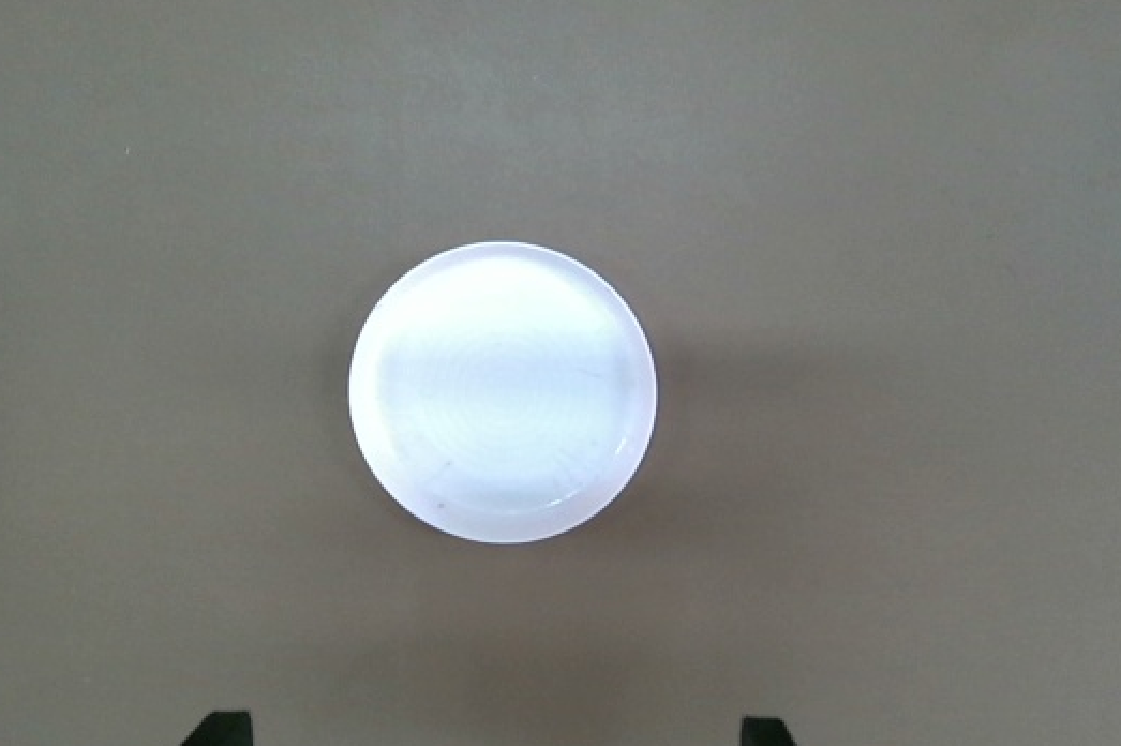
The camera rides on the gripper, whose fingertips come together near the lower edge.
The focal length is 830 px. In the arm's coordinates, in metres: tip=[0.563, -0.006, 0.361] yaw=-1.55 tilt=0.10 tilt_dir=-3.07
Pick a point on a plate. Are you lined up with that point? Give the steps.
Plate: pixel (502, 382)
Where the gripper would land: (531, 406)
Offset right in the picture ≈ -0.018 m
Offset up in the picture ≈ 0.015 m
Picture right, in the arm's axes = (cos(yaw), sin(yaw)) = (cos(-1.55), sin(-1.55)) = (0.021, -1.000)
Picture up, in the arm's axes = (-sin(yaw), cos(yaw)) = (1.000, 0.021)
Move = offset right × picture right + offset up × picture up = -0.018 × (0.021, -1.000) + 0.015 × (1.000, 0.021) = (0.015, 0.018) m
Goal = tip + move = (0.563, -0.006) + (0.015, 0.018) = (0.578, 0.012) m
Distance to move = √(0.015² + 0.018²) = 0.023 m
Lined up (within 0.02 m)? 0.023 ≥ 0.02, so no
